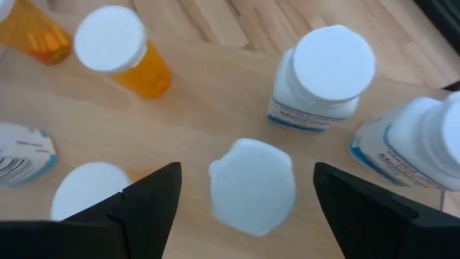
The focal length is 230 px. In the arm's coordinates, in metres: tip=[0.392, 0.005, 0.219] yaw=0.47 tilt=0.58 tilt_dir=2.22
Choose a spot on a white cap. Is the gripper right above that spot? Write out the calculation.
White cap: at (251, 185)
Where the gripper would land: (250, 170)
Offset right in the picture ≈ 0.000 m
Offset up in the picture ≈ -0.008 m
Picture right, in the arm's axes = (cos(yaw), sin(yaw)) = (cos(0.47), sin(0.47)) = (0.892, 0.453)
Picture up, in the arm's axes = (-sin(yaw), cos(yaw)) = (-0.453, 0.892)
Move = offset right × picture right + offset up × picture up = 0.000 × (0.892, 0.453) + (-0.008) × (-0.453, 0.892) = (0.004, -0.007) m
Goal = tip + move = (0.392, 0.005) + (0.004, -0.007) = (0.396, -0.002) m
Distance to move = √(0.004² + (-0.007)²) = 0.008 m
Lined up (within 0.02 m)? 0.008 < 0.02, so yes
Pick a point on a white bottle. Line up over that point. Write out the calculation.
White bottle: at (21, 150)
Where the gripper would land: (250, 170)
Offset right in the picture ≈ -0.170 m
Offset up in the picture ≈ 0.016 m
Picture right, in the arm's axes = (cos(yaw), sin(yaw)) = (cos(0.47), sin(0.47)) = (0.892, 0.453)
Picture up, in the arm's axes = (-sin(yaw), cos(yaw)) = (-0.453, 0.892)
Move = offset right × picture right + offset up × picture up = -0.170 × (0.892, 0.453) + 0.016 × (-0.453, 0.892) = (-0.159, -0.063) m
Goal = tip + move = (0.392, 0.005) + (-0.159, -0.063) = (0.233, -0.058) m
Distance to move = √((-0.159)² + (-0.063)²) = 0.171 m
Lined up to begin with (within 0.02 m)? 0.171 ≥ 0.02, so no
